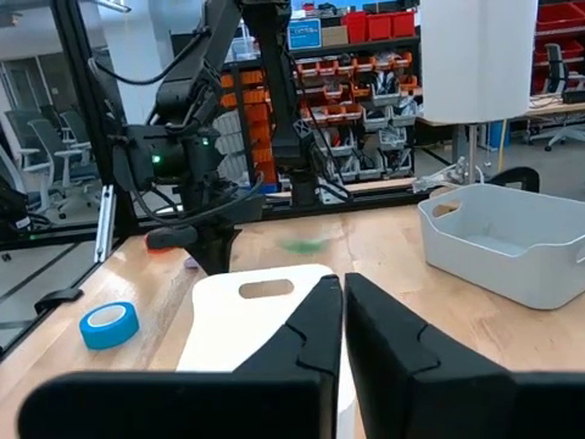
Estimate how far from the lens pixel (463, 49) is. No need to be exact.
~0.54 m

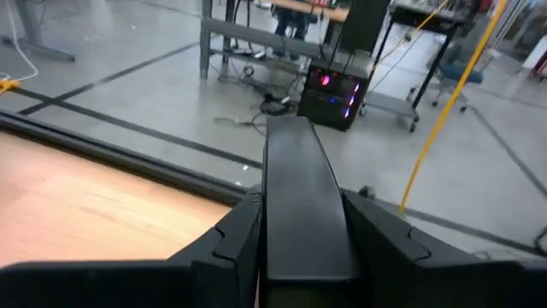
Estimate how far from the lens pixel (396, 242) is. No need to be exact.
~0.07 m

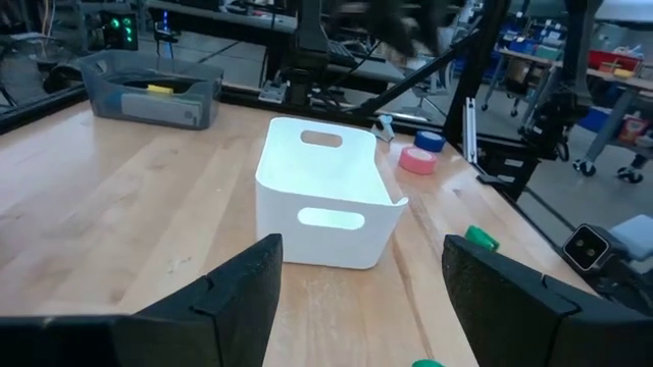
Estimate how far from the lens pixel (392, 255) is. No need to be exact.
~0.36 m

